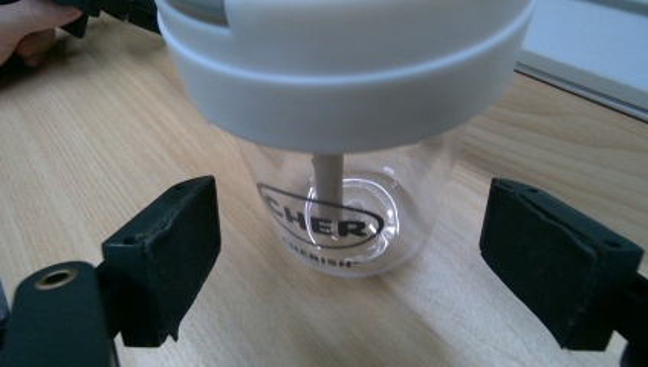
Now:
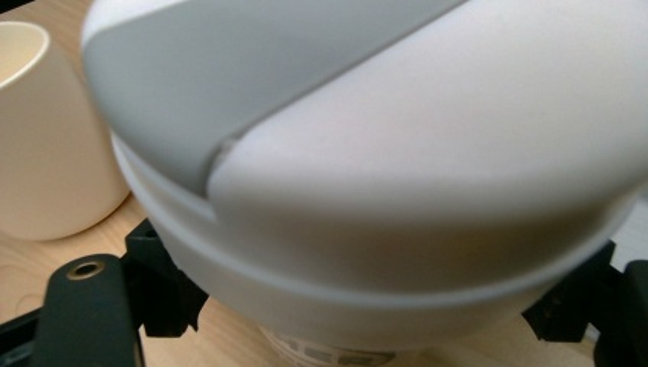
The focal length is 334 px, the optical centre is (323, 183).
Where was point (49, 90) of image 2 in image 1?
out of view
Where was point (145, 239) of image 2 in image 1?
on the gripper
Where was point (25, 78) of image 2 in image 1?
out of view
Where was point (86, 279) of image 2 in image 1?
on the gripper
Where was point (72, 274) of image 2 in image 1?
on the gripper
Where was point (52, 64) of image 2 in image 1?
out of view
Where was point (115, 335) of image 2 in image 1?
on the gripper
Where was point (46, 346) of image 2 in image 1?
on the gripper
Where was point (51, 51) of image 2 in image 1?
out of view
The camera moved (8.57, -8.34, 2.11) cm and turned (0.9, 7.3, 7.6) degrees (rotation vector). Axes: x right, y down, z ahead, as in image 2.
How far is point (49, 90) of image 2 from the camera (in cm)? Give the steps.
Same point in image 1: out of view, so can't triangulate
Estimated depth ≈ 15.2 cm
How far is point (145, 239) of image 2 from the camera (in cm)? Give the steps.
Same point in image 1: it moves with the camera, so can't triangulate
Estimated depth ≈ 7.1 cm
